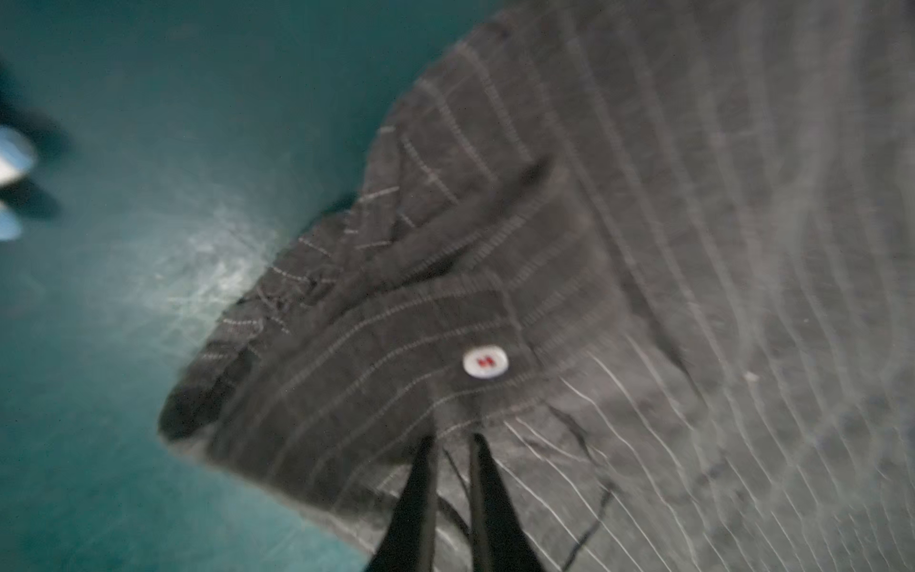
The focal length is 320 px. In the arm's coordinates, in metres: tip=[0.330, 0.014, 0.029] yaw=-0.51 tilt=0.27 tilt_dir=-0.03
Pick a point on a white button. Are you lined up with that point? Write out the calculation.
White button: at (487, 358)
Spot straight below the gripper: (443, 439)
Error right in the picture ≈ 0.015 m
Error up in the picture ≈ 0.024 m
Picture right, in the arm's axes = (cos(yaw), sin(yaw)) = (cos(-0.51), sin(-0.51)) = (0.873, -0.488)
Picture up, in the arm's axes = (-sin(yaw), cos(yaw)) = (0.488, 0.873)
Move = error right × picture right + error up × picture up = 0.015 × (0.873, -0.488) + 0.024 × (0.488, 0.873) = (0.025, 0.014) m
Goal = tip + move = (0.330, 0.014) + (0.025, 0.014) = (0.355, 0.028) m
Length of the move = √(0.025² + 0.014²) = 0.029 m
Lined up (within 0.02 m)? 0.029 ≥ 0.02, so no
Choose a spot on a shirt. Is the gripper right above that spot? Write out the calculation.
Shirt: at (634, 207)
Spot straight below the gripper: (443, 439)
Error right in the picture ≈ 0.063 m
Error up in the picture ≈ 0.066 m
Picture right, in the arm's axes = (cos(yaw), sin(yaw)) = (cos(-0.51), sin(-0.51)) = (0.873, -0.488)
Picture up, in the arm's axes = (-sin(yaw), cos(yaw)) = (0.488, 0.873)
Move = error right × picture right + error up × picture up = 0.063 × (0.873, -0.488) + 0.066 × (0.488, 0.873) = (0.087, 0.027) m
Goal = tip + move = (0.330, 0.014) + (0.087, 0.027) = (0.417, 0.041) m
Length of the move = √(0.087² + 0.027²) = 0.091 m
Lined up (within 0.02 m)? 0.091 ≥ 0.02, so no
